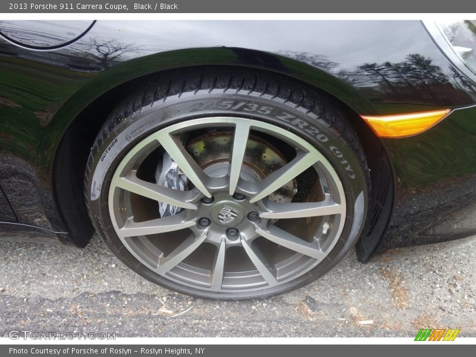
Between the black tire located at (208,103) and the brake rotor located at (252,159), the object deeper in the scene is the brake rotor.
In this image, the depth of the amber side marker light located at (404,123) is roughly 110.6 cm.
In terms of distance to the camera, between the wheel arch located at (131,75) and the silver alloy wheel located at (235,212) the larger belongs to the silver alloy wheel.
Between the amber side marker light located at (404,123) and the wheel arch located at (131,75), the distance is 56.7 cm.
